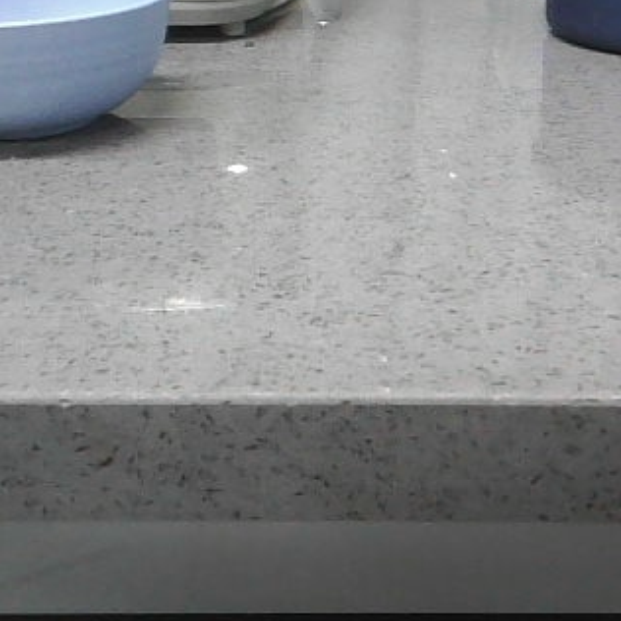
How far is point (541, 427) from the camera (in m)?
0.25
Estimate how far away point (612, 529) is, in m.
0.28
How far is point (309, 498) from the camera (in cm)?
25.5
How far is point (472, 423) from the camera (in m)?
0.24
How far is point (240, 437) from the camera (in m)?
0.25
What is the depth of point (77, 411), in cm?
24.5
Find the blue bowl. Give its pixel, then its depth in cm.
(0, 54), 37.1 cm
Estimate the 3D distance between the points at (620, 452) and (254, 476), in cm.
9.5
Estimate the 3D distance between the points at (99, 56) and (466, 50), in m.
0.50
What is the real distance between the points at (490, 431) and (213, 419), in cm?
7.0
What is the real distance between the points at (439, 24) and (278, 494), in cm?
64.2
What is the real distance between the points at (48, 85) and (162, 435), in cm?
19.6
